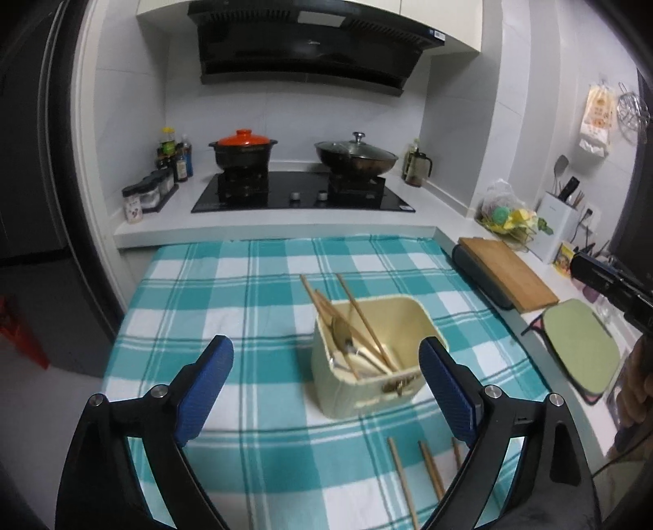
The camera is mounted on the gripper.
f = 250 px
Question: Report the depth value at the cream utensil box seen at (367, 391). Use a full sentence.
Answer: From the look of it, the cream utensil box seen at (367, 391) is 10.6 in from the camera.

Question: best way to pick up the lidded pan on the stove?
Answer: Hold it by its side handles and keep it level so the lid doesn't slide off.

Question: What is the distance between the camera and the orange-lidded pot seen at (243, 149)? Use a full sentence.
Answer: Relative to the camera, the orange-lidded pot seen at (243, 149) sits at a depth of 28.6 in.

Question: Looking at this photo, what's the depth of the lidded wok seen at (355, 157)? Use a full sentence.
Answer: Measured from the camera, the lidded wok seen at (355, 157) is 30.1 in away.

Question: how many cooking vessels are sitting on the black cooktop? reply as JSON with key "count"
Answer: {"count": 2}

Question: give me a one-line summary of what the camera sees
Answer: A kitchen with a checked cloth over the near surface, a utensil container and loose sticks on it, and a counter with cookware on a black stove behind.

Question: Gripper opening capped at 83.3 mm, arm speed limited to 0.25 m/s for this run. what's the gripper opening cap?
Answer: 83.3 mm

